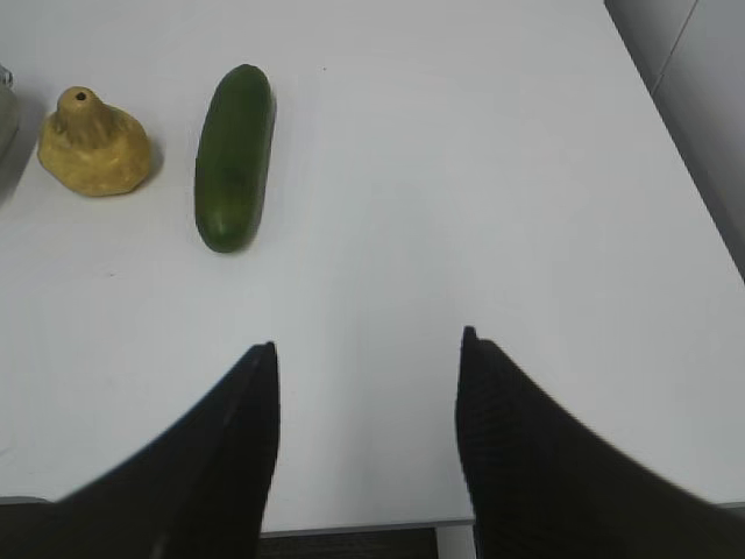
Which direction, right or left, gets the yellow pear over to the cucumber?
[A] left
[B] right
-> B
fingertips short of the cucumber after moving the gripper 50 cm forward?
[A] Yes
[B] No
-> B
